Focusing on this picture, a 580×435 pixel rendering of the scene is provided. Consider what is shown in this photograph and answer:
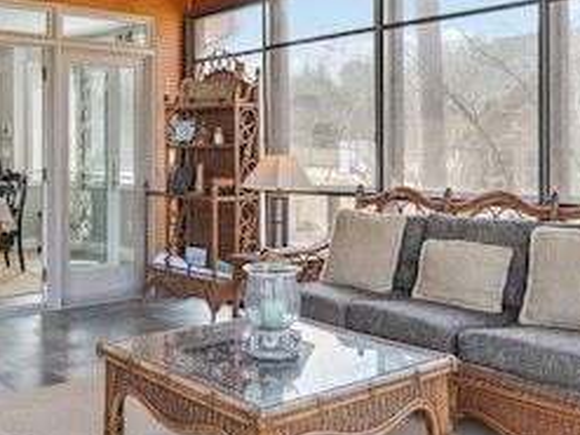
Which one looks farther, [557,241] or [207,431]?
[557,241]

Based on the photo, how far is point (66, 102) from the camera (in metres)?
6.15

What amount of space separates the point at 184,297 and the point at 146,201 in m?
1.04

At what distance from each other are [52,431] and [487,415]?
193cm

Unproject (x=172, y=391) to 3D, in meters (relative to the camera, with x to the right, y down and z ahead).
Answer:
(-0.42, 0.62, 2.69)

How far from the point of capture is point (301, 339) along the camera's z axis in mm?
3249

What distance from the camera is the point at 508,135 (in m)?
4.91

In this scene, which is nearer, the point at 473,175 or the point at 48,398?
the point at 48,398

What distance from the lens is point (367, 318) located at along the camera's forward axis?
4.05 meters

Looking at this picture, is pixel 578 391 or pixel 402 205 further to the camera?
pixel 402 205

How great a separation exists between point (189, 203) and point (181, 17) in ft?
5.89

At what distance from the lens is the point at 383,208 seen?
519 cm

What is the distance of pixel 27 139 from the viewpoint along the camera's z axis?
9.21 metres

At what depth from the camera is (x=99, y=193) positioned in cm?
652

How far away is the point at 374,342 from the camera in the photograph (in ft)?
10.8

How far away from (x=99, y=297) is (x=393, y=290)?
9.79 ft

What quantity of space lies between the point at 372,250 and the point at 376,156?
1239mm

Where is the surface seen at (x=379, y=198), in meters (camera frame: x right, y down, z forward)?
(0.56, -0.13, 5.07)

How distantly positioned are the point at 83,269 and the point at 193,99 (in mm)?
1723

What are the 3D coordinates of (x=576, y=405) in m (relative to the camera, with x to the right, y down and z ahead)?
(1.10, 0.73, 3.20)

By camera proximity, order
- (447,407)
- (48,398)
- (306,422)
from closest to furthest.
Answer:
(306,422) < (447,407) < (48,398)

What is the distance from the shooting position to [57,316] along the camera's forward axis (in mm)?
5853

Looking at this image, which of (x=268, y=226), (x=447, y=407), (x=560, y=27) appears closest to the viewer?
(x=447, y=407)
